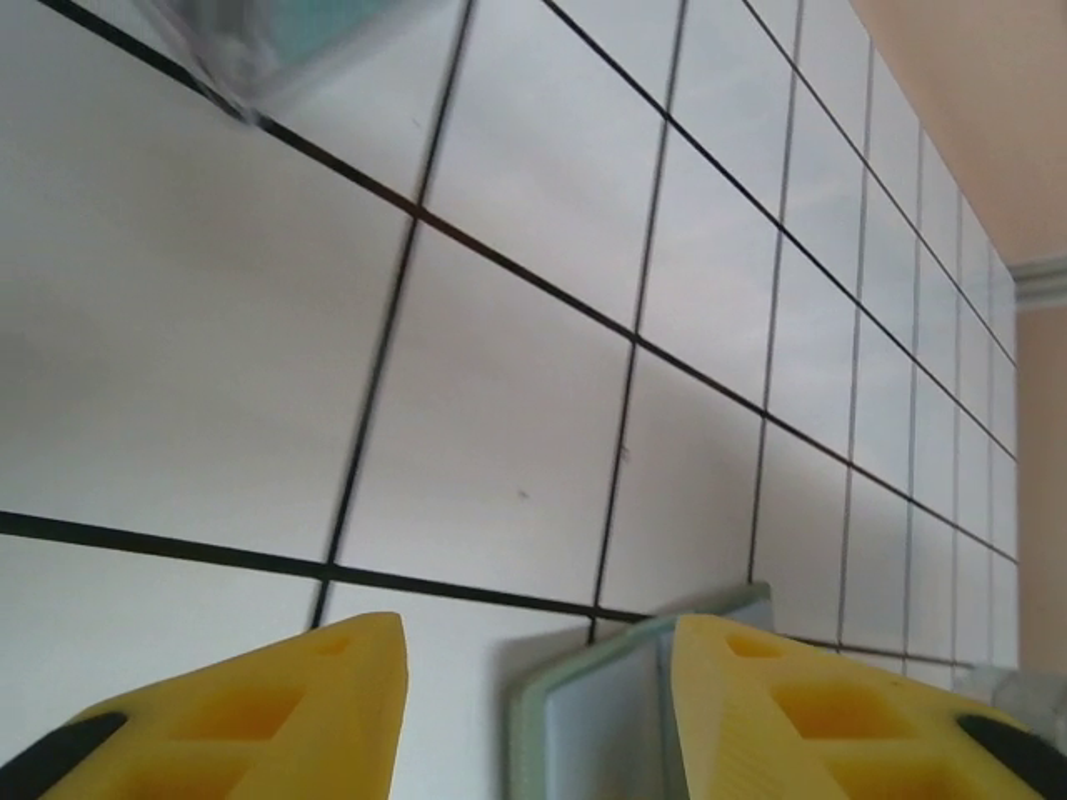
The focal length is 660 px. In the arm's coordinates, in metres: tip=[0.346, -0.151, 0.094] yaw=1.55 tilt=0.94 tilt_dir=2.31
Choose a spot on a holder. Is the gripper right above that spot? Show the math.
Holder: pixel (642, 709)
Spot straight below the gripper: (286, 583)
Error right in the picture: about 0.127 m
Error up in the picture: about -0.053 m
Picture right, in the arm's axes = (cos(yaw), sin(yaw)) = (cos(1.55), sin(1.55)) = (0.021, 1.000)
Picture up, in the arm's axes = (-sin(yaw), cos(yaw)) = (-1.000, 0.021)
Move = error right * picture right + error up * picture up = 0.127 * (0.021, 1.000) + (-0.053) * (-1.000, 0.021) = (0.056, 0.126) m
New position = tip + move = (0.346, -0.151) + (0.056, 0.126) = (0.402, -0.025) m
Distance to move = sqrt(0.056^2 + 0.126^2) = 0.138 m
Lined up (within 0.02 m)? 0.138 >= 0.02, so no
